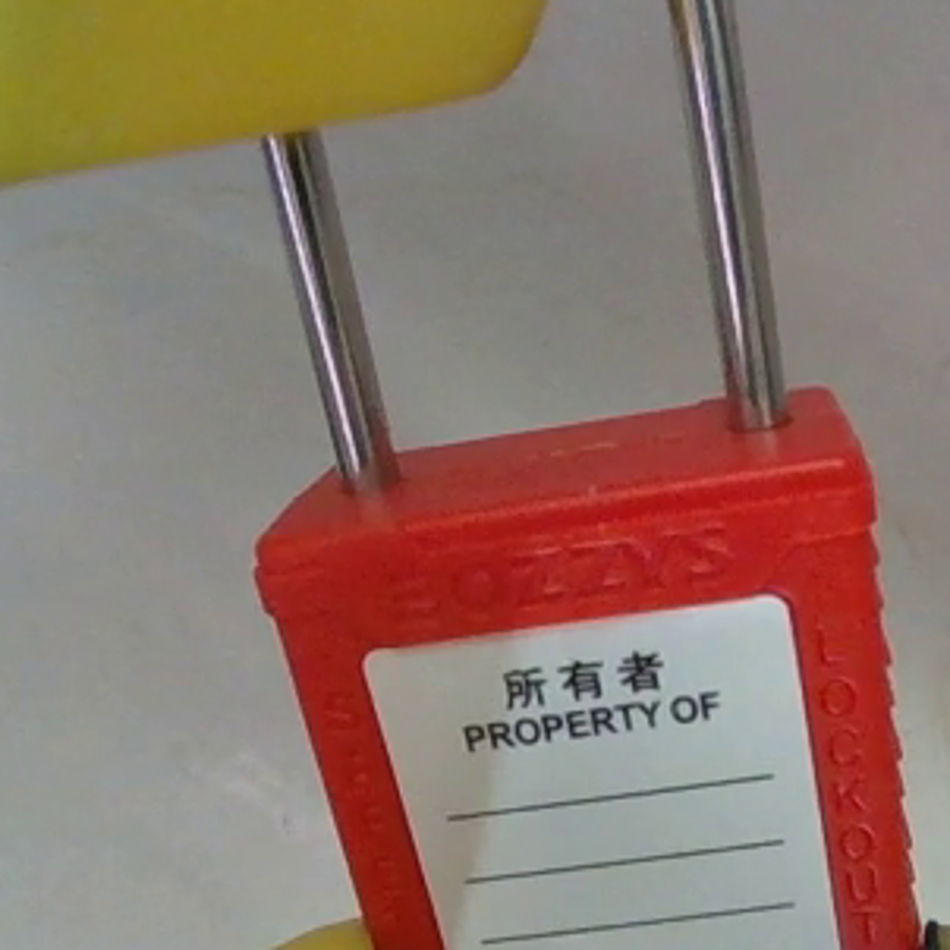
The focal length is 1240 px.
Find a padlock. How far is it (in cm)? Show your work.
Position in the image: (583, 646)
Edges: (333, 473), (843, 420)
Span in the image = sqrt((843 - 333)^2 + (473 - 420)^2) = 513 px
Actual span ≈ 3.3 cm
Depth = focal length * actual span / span in the image = 1240 * 3.3 / 513 = 8.0 cm
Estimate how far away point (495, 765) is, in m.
0.078
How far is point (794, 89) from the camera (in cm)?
16.7
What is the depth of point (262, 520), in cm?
19.0
